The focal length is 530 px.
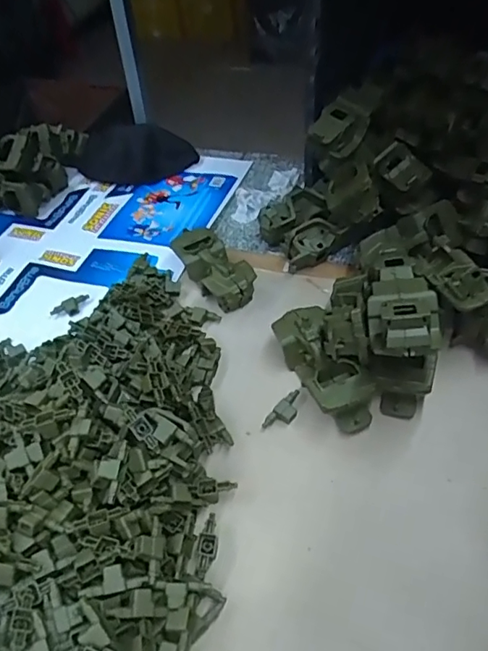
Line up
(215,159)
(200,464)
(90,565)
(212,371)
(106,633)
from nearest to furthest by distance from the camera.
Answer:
(106,633) < (90,565) < (200,464) < (212,371) < (215,159)

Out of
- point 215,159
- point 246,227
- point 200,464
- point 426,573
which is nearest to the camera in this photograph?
point 426,573

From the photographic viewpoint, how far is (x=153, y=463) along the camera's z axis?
58.4cm

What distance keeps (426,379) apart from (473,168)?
1.170ft

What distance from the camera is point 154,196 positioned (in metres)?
1.00

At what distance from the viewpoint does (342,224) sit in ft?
2.70

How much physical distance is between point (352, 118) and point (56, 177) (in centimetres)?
55.7

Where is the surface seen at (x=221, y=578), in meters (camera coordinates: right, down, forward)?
(-0.025, 0.272, 0.570)

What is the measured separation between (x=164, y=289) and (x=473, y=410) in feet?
1.51

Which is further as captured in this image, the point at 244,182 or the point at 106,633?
the point at 244,182

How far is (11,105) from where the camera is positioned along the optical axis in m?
1.40

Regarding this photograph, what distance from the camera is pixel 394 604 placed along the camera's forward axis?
1.850 ft

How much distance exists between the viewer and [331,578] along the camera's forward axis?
577mm

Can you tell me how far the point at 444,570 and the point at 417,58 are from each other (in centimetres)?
64.9

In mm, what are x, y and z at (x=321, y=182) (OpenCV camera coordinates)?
(126, -232, 873)

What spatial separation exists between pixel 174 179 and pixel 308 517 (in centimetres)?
69.0

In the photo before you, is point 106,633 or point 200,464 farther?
point 200,464

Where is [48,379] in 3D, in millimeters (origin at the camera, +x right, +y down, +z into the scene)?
(-248, 68, 663)

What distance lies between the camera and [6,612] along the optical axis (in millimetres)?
490

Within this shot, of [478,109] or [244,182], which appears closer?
[478,109]

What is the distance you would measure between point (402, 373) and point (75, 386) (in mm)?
390

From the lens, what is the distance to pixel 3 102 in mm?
1394

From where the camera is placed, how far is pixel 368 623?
0.56 meters
